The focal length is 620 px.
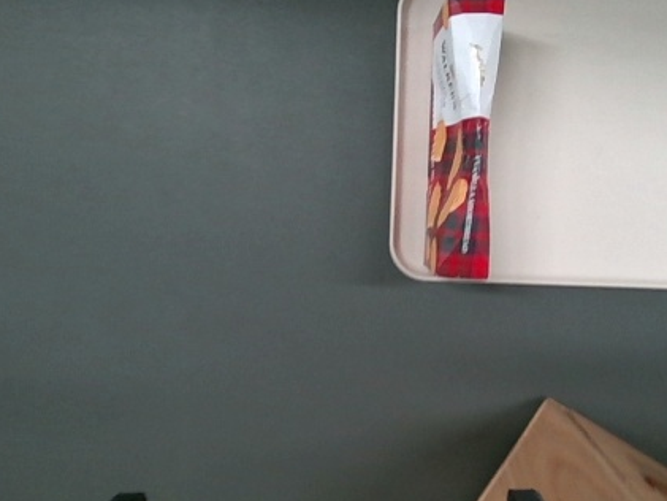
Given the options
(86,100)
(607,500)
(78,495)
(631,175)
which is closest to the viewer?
(607,500)

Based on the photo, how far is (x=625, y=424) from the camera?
562mm

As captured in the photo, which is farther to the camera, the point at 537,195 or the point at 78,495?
the point at 78,495

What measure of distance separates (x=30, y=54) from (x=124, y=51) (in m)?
0.086

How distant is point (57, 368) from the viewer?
24.09 inches

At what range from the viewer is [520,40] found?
538 millimetres

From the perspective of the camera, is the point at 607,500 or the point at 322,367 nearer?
the point at 607,500

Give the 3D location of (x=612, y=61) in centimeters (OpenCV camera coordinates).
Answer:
(24.2, -16.4, 53.2)

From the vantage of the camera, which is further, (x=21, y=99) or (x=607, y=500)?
(x=21, y=99)

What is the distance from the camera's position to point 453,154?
483mm

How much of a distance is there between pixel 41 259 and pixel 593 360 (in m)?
0.533

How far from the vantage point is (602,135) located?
53.9cm

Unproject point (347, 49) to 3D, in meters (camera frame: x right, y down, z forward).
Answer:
(0.013, -0.175, 0.555)

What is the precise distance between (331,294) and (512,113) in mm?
230

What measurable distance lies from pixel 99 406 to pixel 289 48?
1.275 ft

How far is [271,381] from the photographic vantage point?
1.943 ft

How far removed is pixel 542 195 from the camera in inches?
21.64

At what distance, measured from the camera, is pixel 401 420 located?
58.3cm

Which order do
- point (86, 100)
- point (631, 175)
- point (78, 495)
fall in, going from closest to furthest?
point (631, 175) < point (86, 100) < point (78, 495)

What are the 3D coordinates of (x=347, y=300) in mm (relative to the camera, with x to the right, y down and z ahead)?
(14, 47, 577)

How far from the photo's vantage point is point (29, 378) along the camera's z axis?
616mm

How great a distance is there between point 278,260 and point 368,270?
0.278 ft
